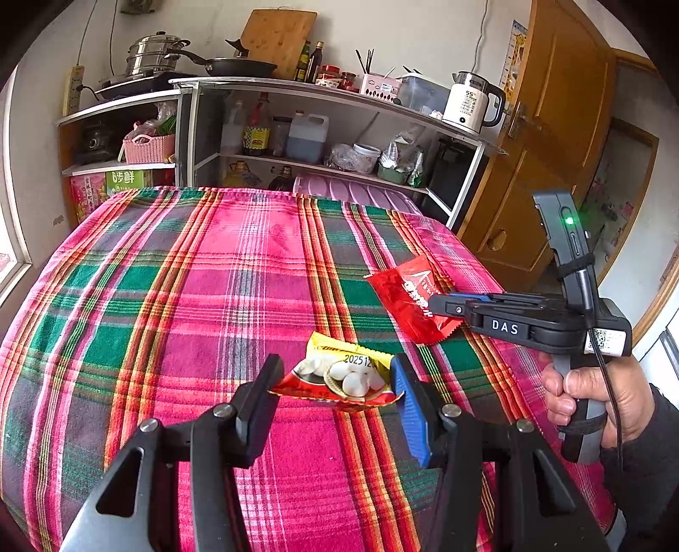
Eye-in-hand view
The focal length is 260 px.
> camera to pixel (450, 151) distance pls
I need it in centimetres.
108.3 cm.
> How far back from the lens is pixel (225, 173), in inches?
41.9 in.
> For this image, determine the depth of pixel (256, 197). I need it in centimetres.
About 34.8 cm.
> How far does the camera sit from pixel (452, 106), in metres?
The depth is 0.671 m.
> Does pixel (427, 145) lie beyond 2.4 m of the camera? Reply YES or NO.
NO.
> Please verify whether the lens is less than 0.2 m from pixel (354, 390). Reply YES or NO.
YES.
